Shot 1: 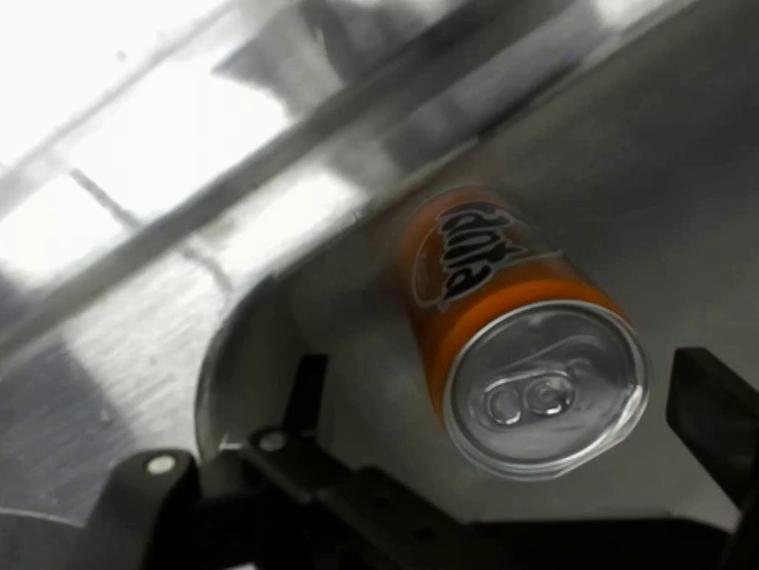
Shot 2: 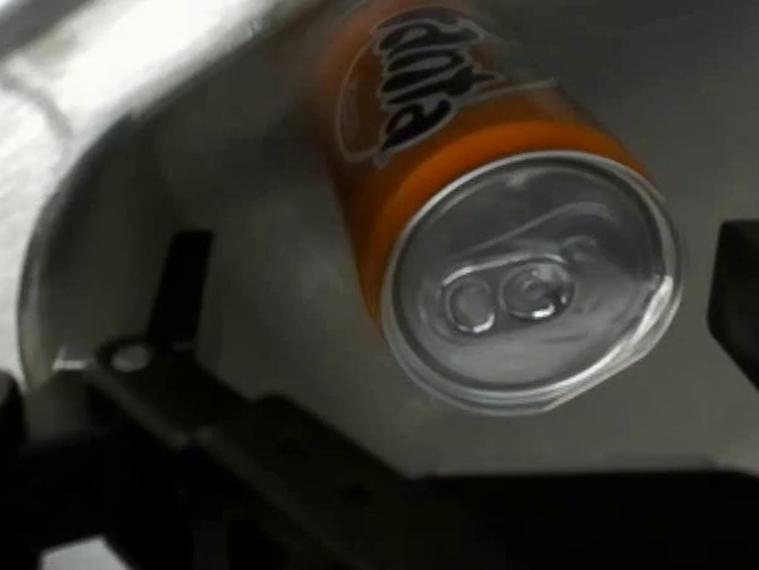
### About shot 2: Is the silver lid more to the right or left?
right

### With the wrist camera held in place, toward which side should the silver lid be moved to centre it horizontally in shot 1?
left

